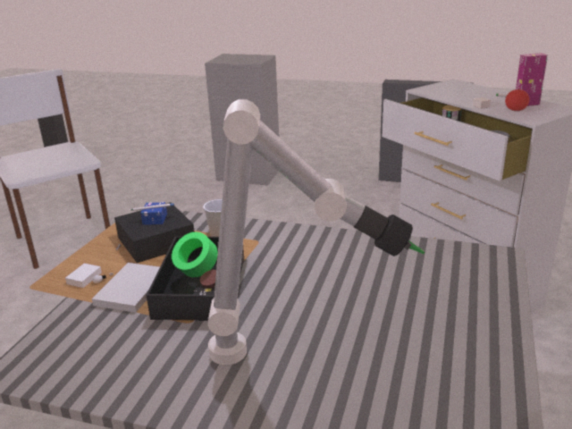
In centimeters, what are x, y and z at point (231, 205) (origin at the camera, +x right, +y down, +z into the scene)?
(-10.7, -1.9, 116.4)

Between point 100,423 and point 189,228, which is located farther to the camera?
point 189,228

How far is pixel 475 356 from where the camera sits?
4.354 ft

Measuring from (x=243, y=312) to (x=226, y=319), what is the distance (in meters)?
0.230

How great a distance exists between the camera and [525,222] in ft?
7.093

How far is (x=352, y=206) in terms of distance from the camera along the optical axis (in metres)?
1.212

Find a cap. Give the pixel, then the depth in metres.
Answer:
(208, 279), 1.553 metres

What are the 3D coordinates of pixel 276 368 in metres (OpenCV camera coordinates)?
(-0.021, 0.344, 1.313)

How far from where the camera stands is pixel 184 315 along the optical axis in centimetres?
147.7

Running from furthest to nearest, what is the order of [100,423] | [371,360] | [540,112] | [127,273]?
[540,112] > [127,273] > [371,360] > [100,423]

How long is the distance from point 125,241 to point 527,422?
3.945 ft

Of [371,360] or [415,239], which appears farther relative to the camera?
[415,239]

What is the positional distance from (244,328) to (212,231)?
1.521 ft

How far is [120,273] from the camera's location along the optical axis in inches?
65.01

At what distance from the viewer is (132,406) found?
1.227 metres

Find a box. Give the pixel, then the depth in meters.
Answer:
(83, 275), 1.647 meters

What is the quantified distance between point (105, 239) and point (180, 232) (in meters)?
0.279

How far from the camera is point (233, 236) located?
119.7 centimetres

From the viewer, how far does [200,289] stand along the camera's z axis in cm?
154.6
